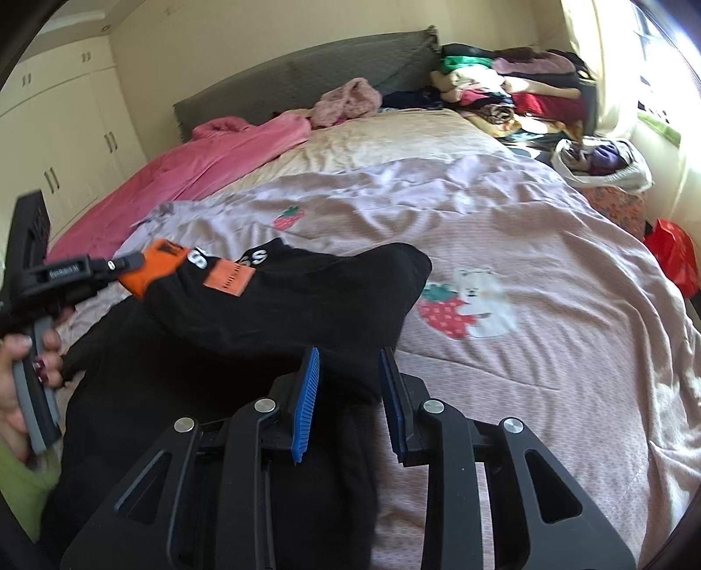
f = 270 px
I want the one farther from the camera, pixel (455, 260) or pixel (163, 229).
pixel (163, 229)
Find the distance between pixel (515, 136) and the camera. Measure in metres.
1.065 meters
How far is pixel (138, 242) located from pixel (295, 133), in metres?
0.751 meters
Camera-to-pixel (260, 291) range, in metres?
0.236 meters
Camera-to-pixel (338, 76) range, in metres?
1.441 meters
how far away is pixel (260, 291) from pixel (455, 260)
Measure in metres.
0.198 meters
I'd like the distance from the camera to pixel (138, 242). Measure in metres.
0.640 meters
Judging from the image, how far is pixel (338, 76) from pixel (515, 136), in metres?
1.225 meters
